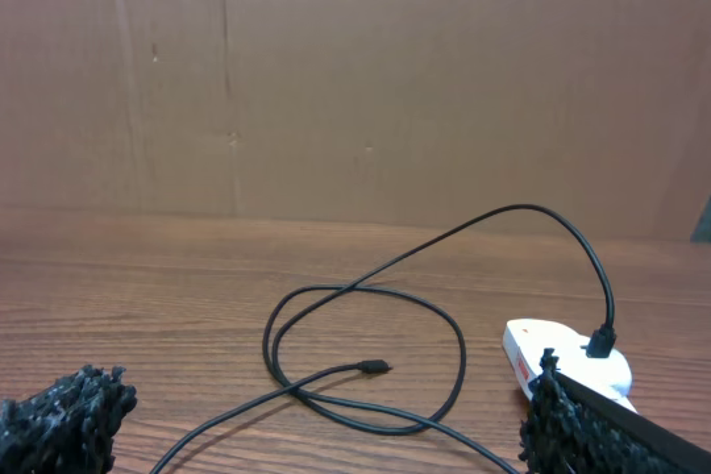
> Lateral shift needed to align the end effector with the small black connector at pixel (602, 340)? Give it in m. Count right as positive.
0.186
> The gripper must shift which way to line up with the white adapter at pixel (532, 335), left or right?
right
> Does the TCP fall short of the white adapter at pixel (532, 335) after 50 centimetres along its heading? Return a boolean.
false
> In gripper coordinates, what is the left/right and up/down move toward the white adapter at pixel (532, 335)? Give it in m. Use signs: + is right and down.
0.169, 0.152
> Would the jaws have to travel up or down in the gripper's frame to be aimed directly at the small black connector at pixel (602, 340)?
down
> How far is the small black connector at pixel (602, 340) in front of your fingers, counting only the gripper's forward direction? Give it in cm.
16.3
